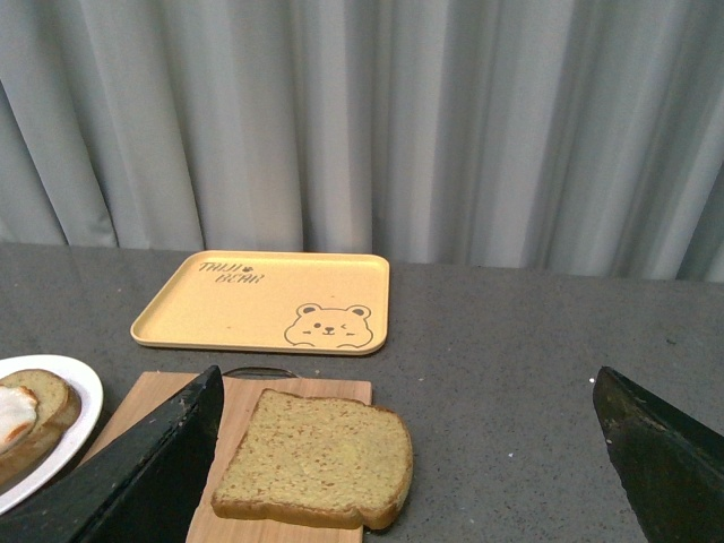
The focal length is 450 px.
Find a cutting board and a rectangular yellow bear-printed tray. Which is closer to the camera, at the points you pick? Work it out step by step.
Cutting board: pixel (154, 387), depth ≈ 45.2 cm
Rectangular yellow bear-printed tray: pixel (232, 300), depth ≈ 61.7 cm
Comparison: 45.2 < 61.7
Closer: cutting board
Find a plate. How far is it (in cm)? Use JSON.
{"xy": [82, 378], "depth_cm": 44.5}
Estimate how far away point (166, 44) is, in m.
0.588
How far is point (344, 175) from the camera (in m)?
0.658
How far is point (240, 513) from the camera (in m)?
0.334
